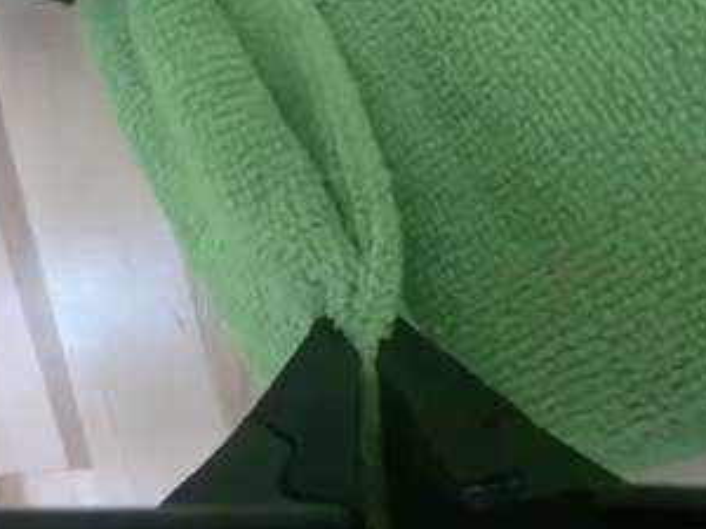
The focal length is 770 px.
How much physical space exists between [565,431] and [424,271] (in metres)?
0.030

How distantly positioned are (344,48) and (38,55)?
88 mm

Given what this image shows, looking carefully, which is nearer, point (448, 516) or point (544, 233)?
point (448, 516)

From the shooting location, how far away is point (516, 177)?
0.113 metres

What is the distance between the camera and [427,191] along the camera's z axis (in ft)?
0.387

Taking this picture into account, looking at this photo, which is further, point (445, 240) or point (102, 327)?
point (102, 327)

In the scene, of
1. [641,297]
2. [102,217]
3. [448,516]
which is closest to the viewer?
[448,516]

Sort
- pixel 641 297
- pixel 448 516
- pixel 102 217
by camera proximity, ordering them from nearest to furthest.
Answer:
pixel 448 516 → pixel 641 297 → pixel 102 217

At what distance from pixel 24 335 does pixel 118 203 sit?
0.049 meters

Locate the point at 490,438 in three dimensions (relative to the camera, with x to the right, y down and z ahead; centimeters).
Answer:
(1.2, 1.6, 7.2)

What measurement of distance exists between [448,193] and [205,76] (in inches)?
1.69

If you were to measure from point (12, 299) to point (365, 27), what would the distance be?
119mm

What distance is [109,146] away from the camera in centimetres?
16.4

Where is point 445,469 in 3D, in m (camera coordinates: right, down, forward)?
(0.008, 0.017, 0.067)

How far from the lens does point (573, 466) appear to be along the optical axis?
0.224ft

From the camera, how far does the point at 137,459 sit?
6.77 inches

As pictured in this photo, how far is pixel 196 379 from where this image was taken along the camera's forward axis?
160 mm

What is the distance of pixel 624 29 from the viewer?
104 mm

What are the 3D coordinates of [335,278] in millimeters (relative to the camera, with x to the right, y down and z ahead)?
(-3, 2, 111)

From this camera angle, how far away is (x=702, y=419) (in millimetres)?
106

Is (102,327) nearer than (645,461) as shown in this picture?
No

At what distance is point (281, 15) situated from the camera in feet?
0.404
